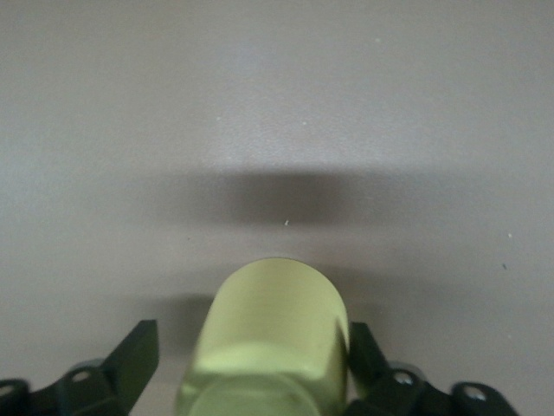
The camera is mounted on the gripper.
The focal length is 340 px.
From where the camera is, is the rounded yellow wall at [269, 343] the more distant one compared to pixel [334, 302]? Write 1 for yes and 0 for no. 0
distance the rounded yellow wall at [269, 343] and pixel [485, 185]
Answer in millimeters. about 138 millimeters
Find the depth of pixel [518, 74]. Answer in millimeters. about 166 millimeters
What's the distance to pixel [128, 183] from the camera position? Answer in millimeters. about 187 millimeters
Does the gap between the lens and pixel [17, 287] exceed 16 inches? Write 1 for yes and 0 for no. 0
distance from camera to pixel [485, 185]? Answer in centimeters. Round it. about 17 centimeters
